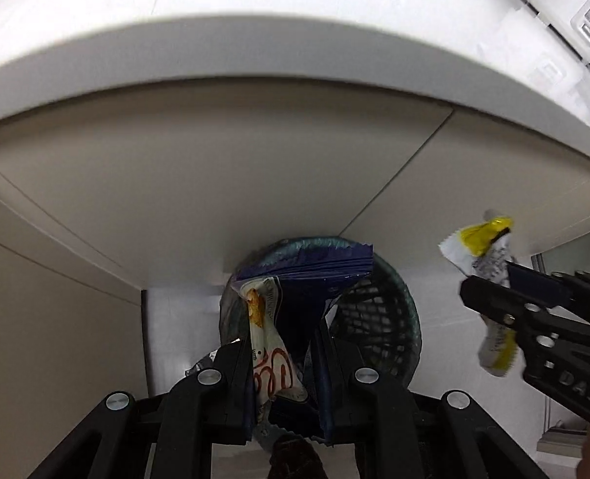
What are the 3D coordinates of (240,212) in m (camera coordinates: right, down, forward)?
(-0.064, -0.032, 0.345)

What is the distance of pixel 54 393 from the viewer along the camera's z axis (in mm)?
264

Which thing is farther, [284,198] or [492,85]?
[284,198]

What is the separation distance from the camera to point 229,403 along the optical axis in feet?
0.223

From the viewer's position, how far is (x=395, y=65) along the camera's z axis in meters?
0.133

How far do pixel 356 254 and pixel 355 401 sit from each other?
0.050 m

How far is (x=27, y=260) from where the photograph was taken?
257 millimetres

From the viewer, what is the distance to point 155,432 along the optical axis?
5.9cm

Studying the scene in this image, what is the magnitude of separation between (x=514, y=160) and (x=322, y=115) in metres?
0.241

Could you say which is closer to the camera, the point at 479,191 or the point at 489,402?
the point at 479,191

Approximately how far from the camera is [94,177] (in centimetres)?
22.2

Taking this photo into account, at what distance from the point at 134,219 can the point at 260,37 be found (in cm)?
27.7

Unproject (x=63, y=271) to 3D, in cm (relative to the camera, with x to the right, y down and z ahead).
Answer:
(-34.3, 4.4, 34.7)

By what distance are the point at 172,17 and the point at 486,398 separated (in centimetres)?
135.4

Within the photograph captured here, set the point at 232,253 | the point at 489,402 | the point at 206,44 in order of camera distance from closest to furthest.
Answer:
the point at 206,44 < the point at 232,253 < the point at 489,402

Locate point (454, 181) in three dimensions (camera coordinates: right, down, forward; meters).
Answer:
(0.191, -0.070, 0.320)

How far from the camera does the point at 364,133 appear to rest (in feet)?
0.737

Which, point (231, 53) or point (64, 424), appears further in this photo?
point (64, 424)

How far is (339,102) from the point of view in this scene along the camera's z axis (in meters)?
0.188

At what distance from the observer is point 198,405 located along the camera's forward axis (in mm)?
62

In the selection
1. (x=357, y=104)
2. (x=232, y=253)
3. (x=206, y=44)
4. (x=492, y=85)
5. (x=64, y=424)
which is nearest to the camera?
(x=206, y=44)

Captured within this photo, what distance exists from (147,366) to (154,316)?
147mm

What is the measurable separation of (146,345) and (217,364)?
0.800m
